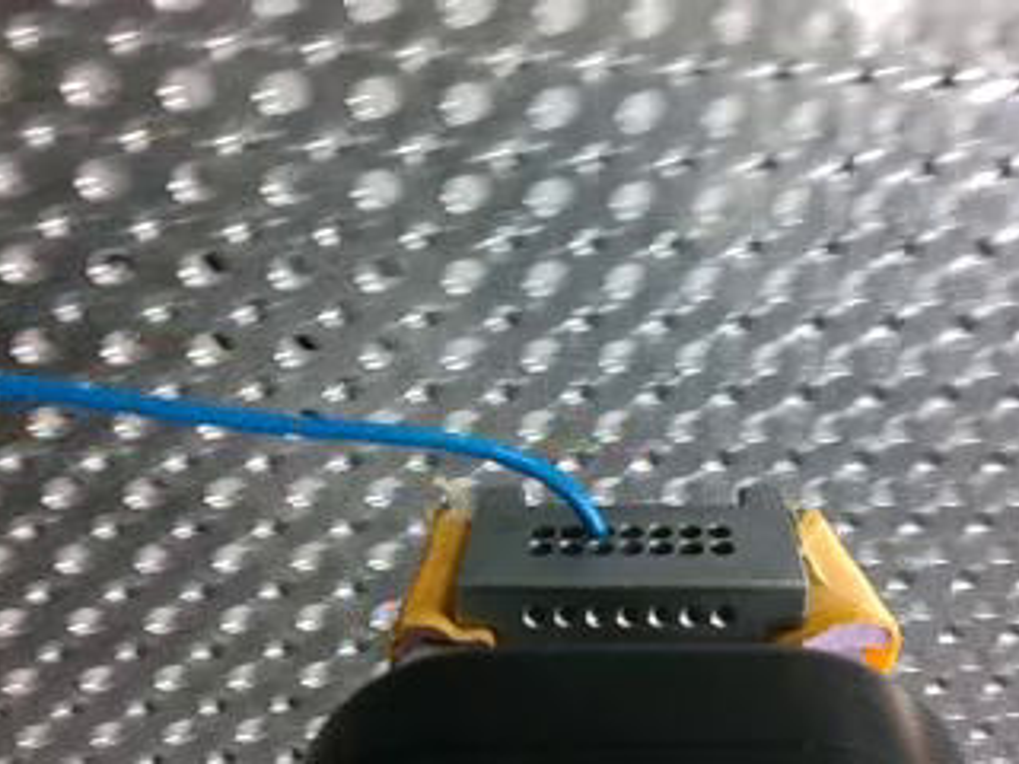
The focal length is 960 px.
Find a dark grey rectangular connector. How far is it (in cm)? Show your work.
Location: (692, 574)
Opposite edges: (463, 565), (800, 565)
Apparent size = 800 - 463 = 337 px
Real size ≈ 4.1 cm
Depth = focal length × real size / apparent size = 960 × 4.1 / 337 = 11.7 cm
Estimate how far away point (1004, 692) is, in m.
0.310
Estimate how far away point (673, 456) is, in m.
0.262
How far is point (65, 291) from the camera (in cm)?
22.6
